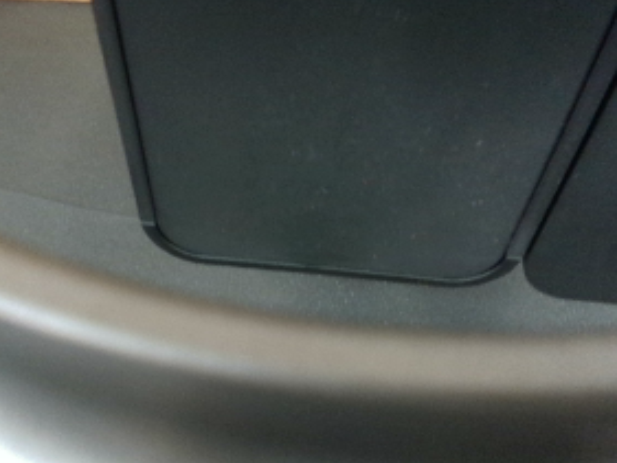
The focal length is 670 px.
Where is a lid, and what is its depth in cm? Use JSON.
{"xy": [330, 126], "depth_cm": 17.4}
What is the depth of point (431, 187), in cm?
18.8
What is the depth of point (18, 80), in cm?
44.3
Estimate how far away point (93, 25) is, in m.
0.482
